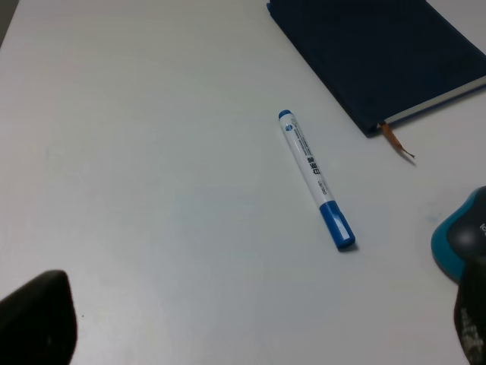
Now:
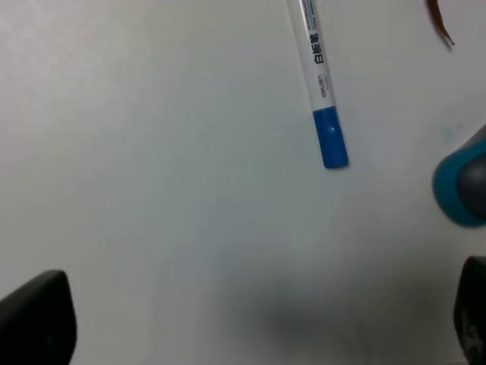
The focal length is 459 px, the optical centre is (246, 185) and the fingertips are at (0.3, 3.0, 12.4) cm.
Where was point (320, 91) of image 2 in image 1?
[321, 191]
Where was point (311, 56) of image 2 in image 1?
[310, 170]
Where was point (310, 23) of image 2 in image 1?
[306, 152]
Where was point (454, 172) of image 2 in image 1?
[445, 232]
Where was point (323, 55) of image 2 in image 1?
[318, 169]
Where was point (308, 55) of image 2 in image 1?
[308, 170]
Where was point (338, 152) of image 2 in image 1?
[345, 232]
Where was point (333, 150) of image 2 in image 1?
[341, 231]
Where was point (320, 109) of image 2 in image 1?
[323, 203]
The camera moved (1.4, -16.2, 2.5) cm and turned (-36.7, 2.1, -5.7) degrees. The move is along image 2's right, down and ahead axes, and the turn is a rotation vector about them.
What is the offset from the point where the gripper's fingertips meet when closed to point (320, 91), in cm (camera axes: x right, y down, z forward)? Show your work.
Same point in image 1: (321, 191)
Lens distortion: small
Without the rotation = (321, 191) rotated by (36.7, -2.1, 5.7) degrees = (334, -137)
Parallax in y = -137 - 91 = -228 px
Pixels from centre = -137 - 185 = -322 px
Depth = (focal length × move down - pixels from centre × move ahead) / parallax = (459 × (-16.2) - (-322) × 2.5) / (-228) = (-7435.8 - (-805)) / (-228) = -6630.8 / (-228) = 29.1 cm
Right of the camera = (x - centre x) × depth / focal length = (320 - 246) × 29.1 / 459 = 4.7 cm
Down from the camera = (y - centre y) × depth / focal length = (91 - 185) × 29.1 / 459 = -6.0 cm
Offset = (right, down, depth) - fingertips = (4.7, -6.0, 29.1) - (0.3, 3.0, 12.4) = (4.4, -9.0, 16.7) cm
If I closed now, would that point be between the fingertips? no
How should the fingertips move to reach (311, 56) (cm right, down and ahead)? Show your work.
Same point in image 1: (310, 170)
Lens distortion: small
Without the rotation = (310, 170) rotated by (36.7, -2.1, 5.7) degrees = (326, -171)
Parallax in y = -171 - 56 = -227 px
Pixels from centre = -171 - 185 = -356 px
Depth = (focal length × move down - pixels from centre × move ahead) / parallax = (459 × (-16.2) - (-356) × 2.5) / (-227) = (-7435.8 - (-890)) / (-227) = -6545.8 / (-227) = 28.8 cm
Right of the camera ≈ 4.0 cm
Down from the camera ≈ -8.0 cm
Offset = (right, down, depth) - fingertips = (4.0, -8.0, 28.8) - (0.3, 3.0, 12.4) = (3.7, -11.0, 16.4) cm
If I closed now, would that point be between the fingertips? no
